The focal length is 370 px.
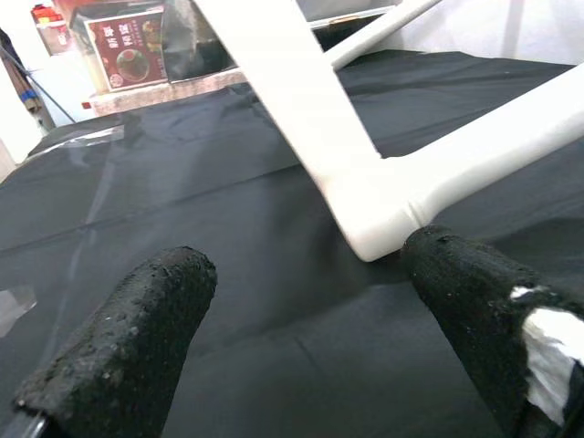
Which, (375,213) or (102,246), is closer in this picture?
(375,213)

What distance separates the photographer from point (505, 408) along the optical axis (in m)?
0.068

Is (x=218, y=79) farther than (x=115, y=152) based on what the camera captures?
Yes

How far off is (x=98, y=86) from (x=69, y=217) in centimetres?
95.7

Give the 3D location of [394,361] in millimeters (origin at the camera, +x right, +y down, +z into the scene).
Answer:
(41, 58, 152)

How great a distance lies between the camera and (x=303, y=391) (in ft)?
0.486

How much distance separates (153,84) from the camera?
3.644 ft

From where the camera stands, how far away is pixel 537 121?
15.3 cm

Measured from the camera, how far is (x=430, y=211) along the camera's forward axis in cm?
16.6

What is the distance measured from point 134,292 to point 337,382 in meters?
0.104

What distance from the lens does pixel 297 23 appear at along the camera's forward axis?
15.6cm

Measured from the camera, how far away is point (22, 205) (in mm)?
381

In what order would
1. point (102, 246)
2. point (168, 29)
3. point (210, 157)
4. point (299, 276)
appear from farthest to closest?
point (168, 29) > point (210, 157) > point (102, 246) > point (299, 276)

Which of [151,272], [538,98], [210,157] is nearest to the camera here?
[151,272]

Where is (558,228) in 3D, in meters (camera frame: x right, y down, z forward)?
(0.150, 0.005, 0.209)

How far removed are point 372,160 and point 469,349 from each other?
4.38 inches

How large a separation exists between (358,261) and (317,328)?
0.176 ft

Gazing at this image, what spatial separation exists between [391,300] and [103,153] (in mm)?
464

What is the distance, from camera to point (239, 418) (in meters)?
0.142

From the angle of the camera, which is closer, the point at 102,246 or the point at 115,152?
the point at 102,246

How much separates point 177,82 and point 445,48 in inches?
29.62

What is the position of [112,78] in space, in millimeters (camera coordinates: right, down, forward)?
(-535, -418, 1082)

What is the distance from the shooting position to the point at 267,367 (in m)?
0.160
